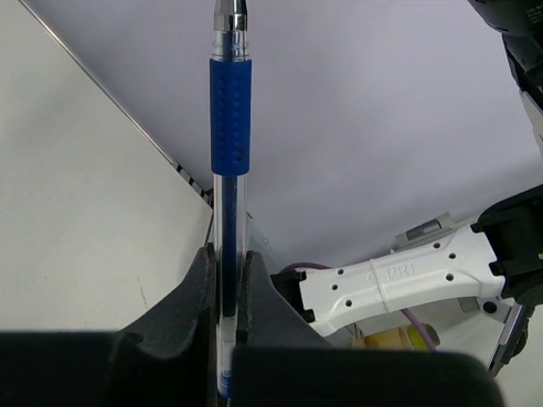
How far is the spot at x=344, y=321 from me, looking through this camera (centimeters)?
44.6

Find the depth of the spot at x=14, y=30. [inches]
19.0

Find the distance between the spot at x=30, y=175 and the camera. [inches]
16.4

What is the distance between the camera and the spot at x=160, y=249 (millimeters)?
544

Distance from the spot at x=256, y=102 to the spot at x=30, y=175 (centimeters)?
34.7

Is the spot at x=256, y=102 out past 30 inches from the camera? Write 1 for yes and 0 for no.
0

